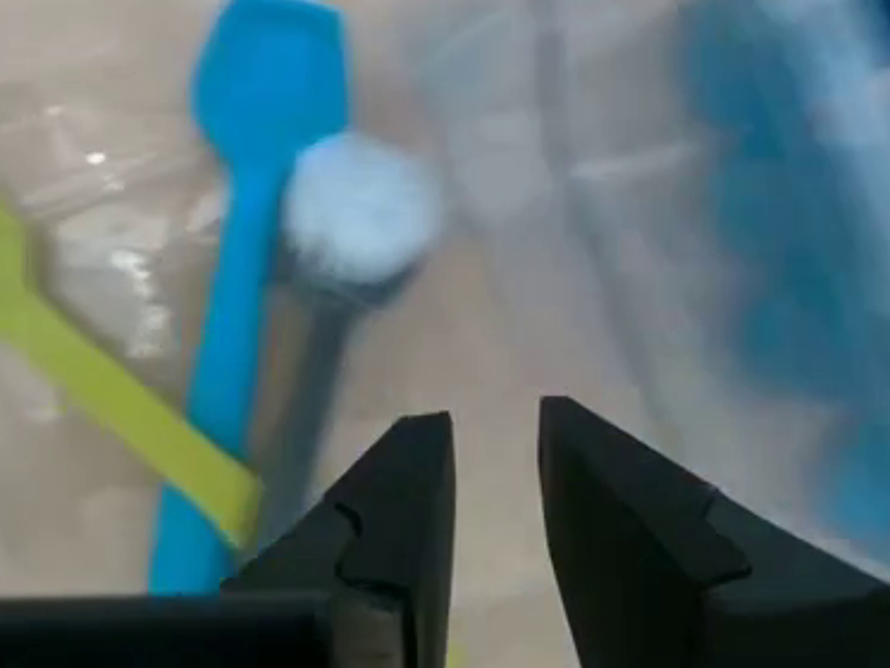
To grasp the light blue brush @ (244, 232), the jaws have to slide left.
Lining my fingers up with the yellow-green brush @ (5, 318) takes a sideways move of 11.1 cm left.
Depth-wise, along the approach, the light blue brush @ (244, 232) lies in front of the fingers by 10.5 cm.
